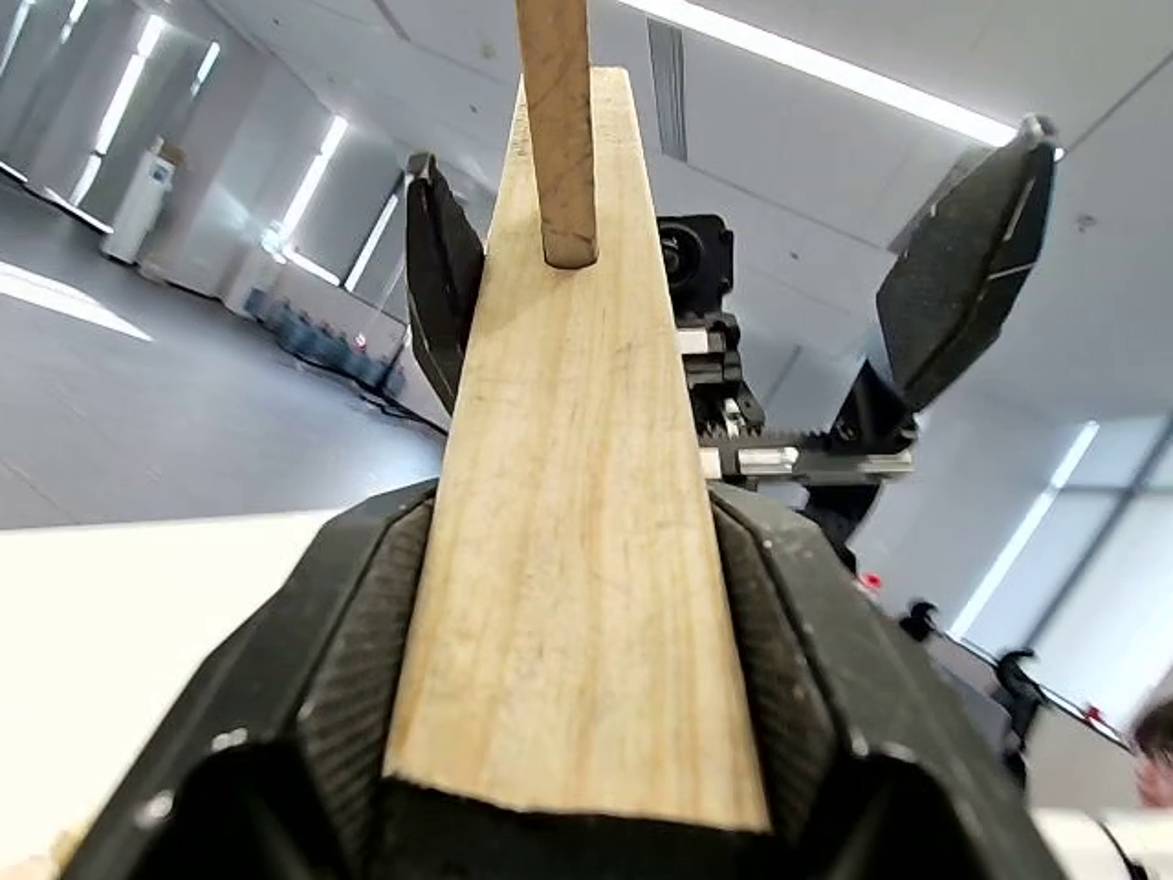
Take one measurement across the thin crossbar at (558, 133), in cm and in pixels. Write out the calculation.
True size ~ 1.1 cm
Edge pixels: (530, 135), (590, 132)
Size in pixels = sqrt((590 - 530)**2 + (135 - 132)**2) = 60 px
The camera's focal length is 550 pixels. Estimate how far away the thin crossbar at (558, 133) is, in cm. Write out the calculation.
Depth = focal length * true size / size in pixels = 550 * 1.1 / 60 = 10.1 cm
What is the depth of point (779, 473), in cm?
16.8
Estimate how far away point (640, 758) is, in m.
0.06
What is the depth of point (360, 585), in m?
0.06
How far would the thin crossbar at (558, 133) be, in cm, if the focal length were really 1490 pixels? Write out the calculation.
Depth = focal length * true size / size in pixels = 1490 * 1.1 / 60 = 27.3 cm
